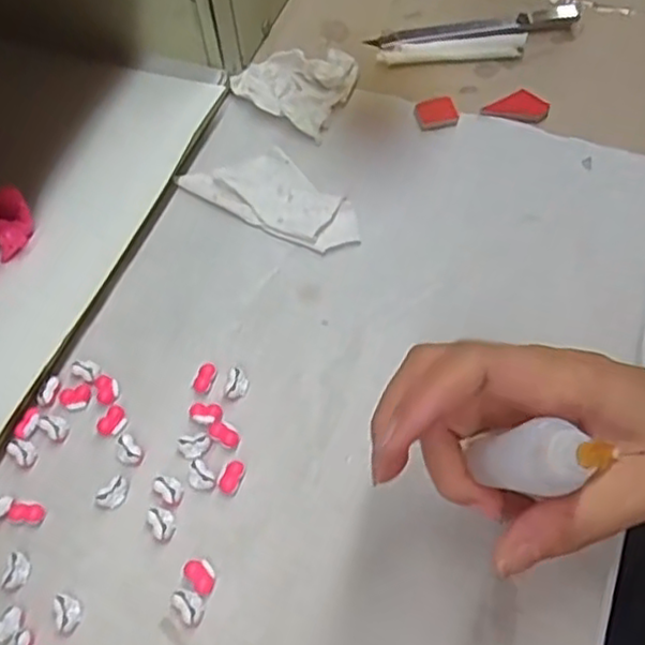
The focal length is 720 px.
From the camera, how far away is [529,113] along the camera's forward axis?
1.355ft

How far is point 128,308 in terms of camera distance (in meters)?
0.366

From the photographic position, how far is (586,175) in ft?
1.306

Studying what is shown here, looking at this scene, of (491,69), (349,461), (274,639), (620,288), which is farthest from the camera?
(491,69)

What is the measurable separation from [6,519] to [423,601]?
0.178 m

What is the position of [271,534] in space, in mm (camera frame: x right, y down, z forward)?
(-22, 88, 307)

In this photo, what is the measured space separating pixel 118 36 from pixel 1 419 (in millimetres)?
240

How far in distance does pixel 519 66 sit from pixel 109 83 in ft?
0.843

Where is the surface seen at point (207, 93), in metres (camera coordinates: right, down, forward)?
(-0.068, -0.135, 0.416)

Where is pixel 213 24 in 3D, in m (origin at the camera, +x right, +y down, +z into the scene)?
(-0.062, -0.169, 0.399)

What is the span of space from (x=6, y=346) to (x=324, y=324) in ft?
0.506

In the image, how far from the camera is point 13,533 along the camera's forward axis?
0.309 m

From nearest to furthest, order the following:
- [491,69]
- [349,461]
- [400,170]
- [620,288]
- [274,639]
[274,639], [349,461], [620,288], [400,170], [491,69]

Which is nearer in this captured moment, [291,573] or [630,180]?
[291,573]

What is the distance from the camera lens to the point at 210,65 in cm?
42.5

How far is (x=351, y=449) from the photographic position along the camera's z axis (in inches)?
12.61

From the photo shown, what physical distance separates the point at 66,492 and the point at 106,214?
0.150 metres

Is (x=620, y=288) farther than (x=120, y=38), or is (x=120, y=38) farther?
(x=120, y=38)

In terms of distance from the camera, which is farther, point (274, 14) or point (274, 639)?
point (274, 14)

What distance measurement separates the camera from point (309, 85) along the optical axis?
0.432 meters

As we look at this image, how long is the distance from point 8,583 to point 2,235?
0.538 feet

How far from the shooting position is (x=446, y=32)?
0.449 m

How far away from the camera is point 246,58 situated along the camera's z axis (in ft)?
1.474
